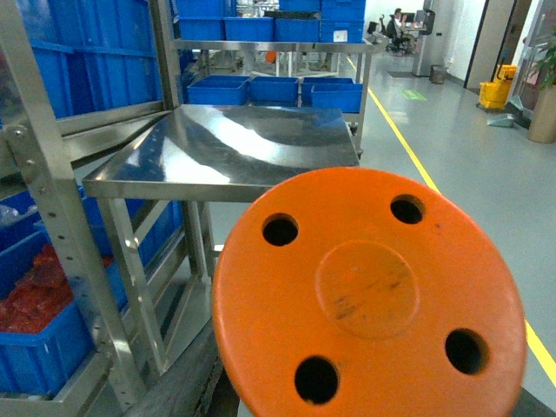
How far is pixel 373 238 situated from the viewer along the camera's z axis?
0.080 meters

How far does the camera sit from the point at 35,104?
0.530 metres

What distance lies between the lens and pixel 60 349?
72.0 cm

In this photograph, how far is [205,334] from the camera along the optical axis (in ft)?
0.280

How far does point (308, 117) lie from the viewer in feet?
3.504

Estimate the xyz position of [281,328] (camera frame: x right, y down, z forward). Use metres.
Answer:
(-0.001, 0.023, 0.071)

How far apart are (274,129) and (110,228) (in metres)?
0.490

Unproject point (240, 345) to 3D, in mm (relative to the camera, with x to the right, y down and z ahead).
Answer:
(-9, 25, 68)

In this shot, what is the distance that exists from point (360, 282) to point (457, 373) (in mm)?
25

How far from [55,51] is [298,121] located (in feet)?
2.001

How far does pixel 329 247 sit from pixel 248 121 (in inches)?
39.14

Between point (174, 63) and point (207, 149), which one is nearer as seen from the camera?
point (207, 149)

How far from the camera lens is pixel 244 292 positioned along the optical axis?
0.245ft

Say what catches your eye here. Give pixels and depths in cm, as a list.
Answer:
- orange cap (369, 300): 7.3 cm

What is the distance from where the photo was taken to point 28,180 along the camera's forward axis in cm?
57.3

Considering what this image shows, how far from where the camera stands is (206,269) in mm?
1575

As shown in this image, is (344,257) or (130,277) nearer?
(344,257)

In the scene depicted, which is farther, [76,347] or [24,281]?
[24,281]
